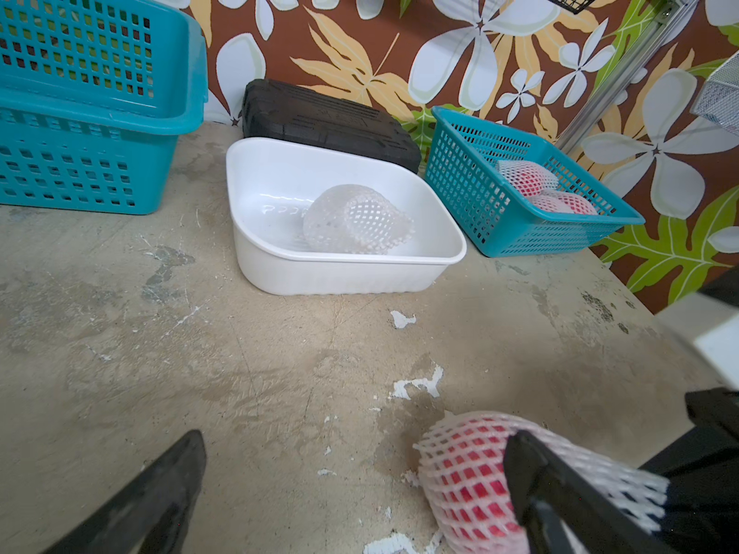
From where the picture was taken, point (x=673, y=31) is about 602 millimetres away.
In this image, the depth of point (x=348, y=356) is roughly 273 millimetres.
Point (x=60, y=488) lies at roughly 155 millimetres from the camera.
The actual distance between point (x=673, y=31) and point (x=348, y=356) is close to 839 millimetres.
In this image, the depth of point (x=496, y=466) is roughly 184 millimetres.
